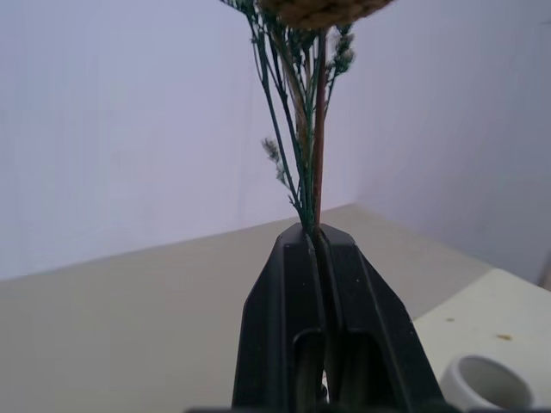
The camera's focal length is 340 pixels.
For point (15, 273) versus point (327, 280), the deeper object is point (15, 273).
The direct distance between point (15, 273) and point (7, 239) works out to 6 cm.
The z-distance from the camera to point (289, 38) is 8 cm.
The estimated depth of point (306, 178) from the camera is 9 cm.
